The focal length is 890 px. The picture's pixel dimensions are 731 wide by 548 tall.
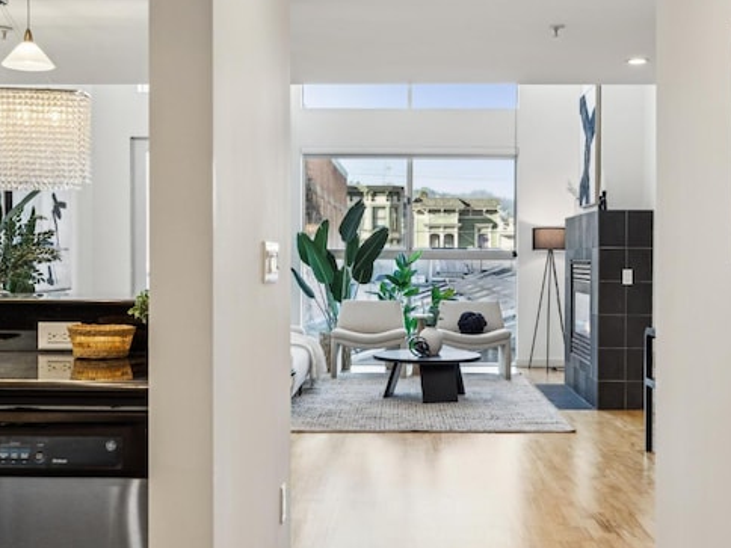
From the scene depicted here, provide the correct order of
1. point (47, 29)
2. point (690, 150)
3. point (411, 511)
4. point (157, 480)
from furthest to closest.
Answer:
point (47, 29)
point (411, 511)
point (690, 150)
point (157, 480)

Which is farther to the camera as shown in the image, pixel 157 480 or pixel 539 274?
pixel 539 274

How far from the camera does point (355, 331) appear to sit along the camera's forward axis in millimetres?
8819

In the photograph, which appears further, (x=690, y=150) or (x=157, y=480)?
(x=690, y=150)

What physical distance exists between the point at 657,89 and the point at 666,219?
45 cm

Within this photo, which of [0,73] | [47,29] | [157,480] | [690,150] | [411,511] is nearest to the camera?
[157,480]

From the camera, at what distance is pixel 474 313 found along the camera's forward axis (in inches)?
348

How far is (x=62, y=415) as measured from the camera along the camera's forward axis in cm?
196

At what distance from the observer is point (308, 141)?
969cm

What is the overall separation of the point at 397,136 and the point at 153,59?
797 centimetres

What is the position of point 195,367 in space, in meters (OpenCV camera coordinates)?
(-0.35, 0.19, 1.83)

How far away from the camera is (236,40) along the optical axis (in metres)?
2.06

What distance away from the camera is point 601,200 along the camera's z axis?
7342 mm

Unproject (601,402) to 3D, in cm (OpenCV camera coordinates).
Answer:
(188, 102, 702)

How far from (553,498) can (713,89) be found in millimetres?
2528

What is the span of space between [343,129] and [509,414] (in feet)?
13.7

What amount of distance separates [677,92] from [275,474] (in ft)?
5.55

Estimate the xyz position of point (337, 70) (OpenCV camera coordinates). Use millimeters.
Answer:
(-186, -1362, 5965)

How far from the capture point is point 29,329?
276cm

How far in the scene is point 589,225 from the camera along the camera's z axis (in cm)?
738

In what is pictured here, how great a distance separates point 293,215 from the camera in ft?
31.0

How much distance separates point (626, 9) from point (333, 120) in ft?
18.2

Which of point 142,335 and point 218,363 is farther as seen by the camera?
point 142,335
